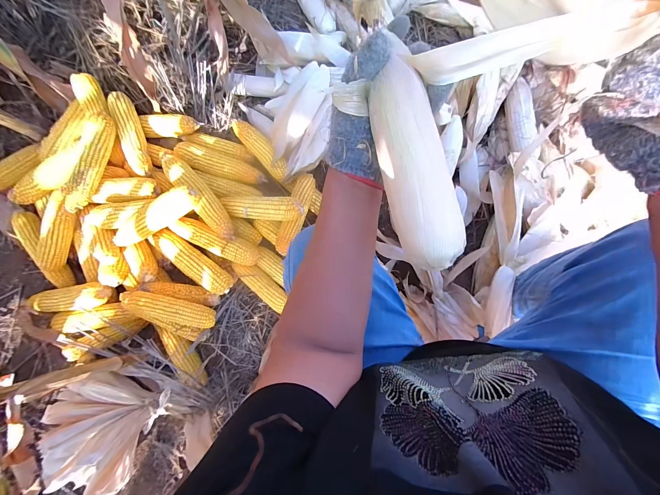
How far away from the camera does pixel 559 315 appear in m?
0.425

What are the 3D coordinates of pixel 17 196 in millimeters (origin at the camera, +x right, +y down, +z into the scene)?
(-697, -113, 658)

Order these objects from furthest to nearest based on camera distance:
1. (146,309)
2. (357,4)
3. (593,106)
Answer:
1. (357,4)
2. (146,309)
3. (593,106)

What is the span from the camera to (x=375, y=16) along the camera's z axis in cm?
78.4

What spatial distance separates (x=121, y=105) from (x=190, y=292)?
487 mm

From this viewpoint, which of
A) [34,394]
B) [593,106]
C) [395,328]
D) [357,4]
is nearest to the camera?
[593,106]

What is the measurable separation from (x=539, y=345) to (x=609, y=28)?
37.9cm

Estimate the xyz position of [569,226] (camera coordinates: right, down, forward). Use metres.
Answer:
(0.616, -0.053, 0.761)

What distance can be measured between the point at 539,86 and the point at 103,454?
128.1cm

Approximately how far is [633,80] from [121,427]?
0.949 m

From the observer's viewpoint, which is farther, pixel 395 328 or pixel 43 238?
pixel 43 238

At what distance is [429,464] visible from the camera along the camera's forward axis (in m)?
0.196

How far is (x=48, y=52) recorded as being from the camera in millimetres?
848

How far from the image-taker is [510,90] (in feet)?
2.413

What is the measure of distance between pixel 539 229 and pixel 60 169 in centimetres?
117.0

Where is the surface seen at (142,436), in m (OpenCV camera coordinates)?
(-0.459, 0.464, 0.724)

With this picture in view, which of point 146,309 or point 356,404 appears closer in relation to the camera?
point 356,404

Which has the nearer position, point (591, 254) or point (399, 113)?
point (399, 113)

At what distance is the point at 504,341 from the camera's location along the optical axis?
18.68 inches

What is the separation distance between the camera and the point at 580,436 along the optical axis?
177mm

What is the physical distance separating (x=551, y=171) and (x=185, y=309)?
926 mm

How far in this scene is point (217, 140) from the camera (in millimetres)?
787

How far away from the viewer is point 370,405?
0.265 meters
